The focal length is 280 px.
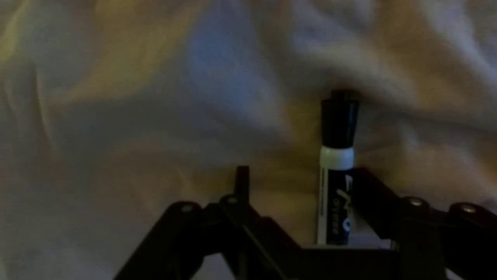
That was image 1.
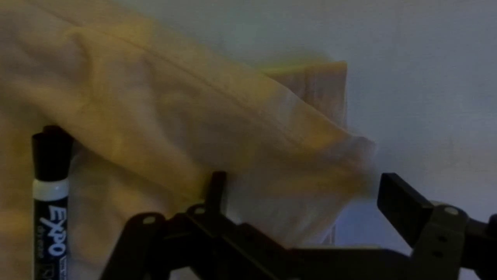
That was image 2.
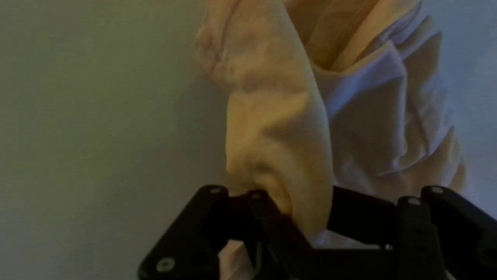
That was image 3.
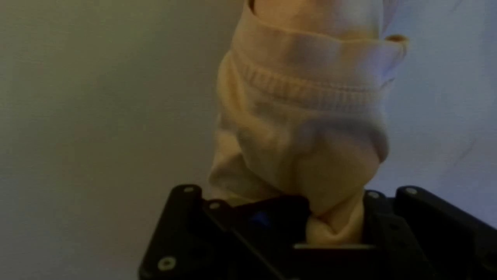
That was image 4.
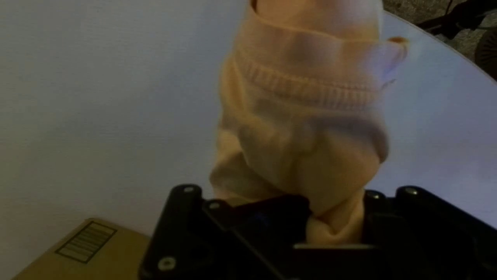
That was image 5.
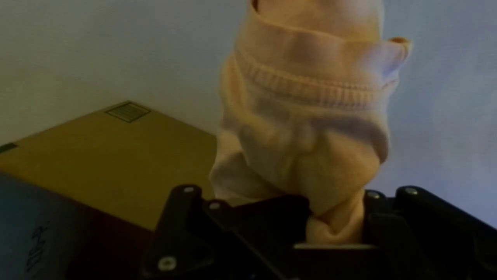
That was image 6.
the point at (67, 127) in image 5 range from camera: 15.3 inches
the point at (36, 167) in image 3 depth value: 8.5 inches
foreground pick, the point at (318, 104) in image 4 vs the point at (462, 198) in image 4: the point at (318, 104) in image 4
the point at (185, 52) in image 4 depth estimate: 7.6 inches
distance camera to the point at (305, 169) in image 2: 6.3 inches
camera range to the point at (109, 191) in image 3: 8.8 inches
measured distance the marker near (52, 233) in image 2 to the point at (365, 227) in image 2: 7.4 inches
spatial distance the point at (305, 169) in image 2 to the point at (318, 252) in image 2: 2.9 inches
